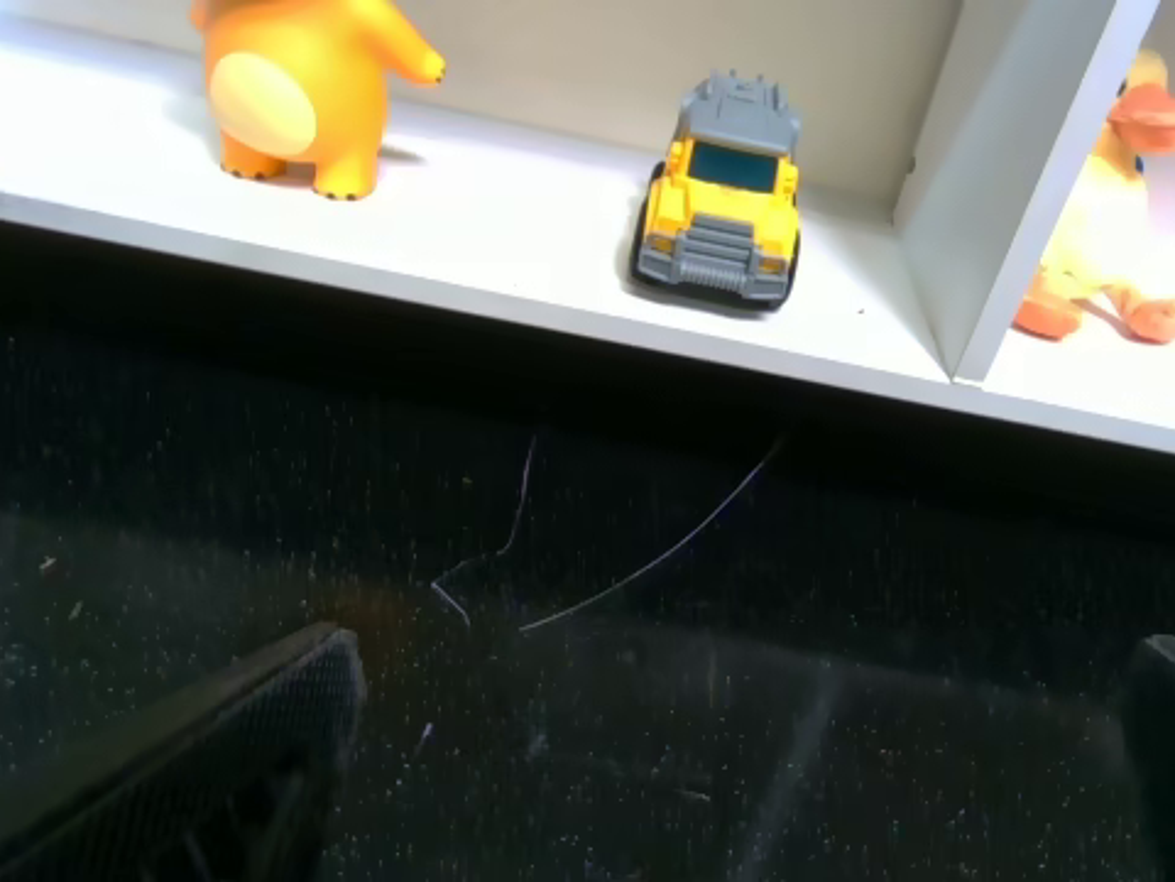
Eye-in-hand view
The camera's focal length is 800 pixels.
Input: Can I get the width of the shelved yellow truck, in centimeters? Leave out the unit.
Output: 5.4
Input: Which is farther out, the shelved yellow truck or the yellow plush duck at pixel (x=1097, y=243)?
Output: yellow plush duck
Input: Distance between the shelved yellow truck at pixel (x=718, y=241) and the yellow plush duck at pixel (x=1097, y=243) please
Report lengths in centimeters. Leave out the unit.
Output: 18.0
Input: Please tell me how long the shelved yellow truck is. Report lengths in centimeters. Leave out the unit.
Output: 8.2
